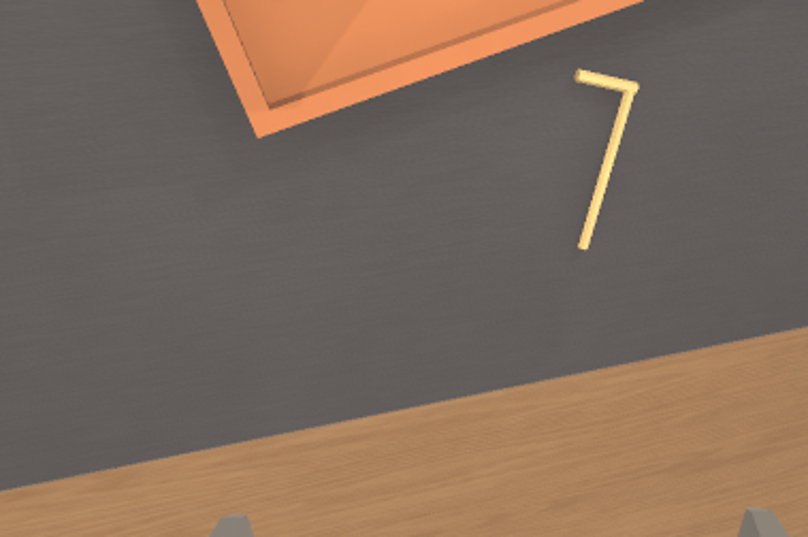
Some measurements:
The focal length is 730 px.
How far does the hex key sit from the gripper fingertips, in centimeters?
Approximately 19.9 cm
how far is the hand from the spot at pixel 802,139 at the finger tips
(Unit: centimeters)
Approximately 26.1 cm
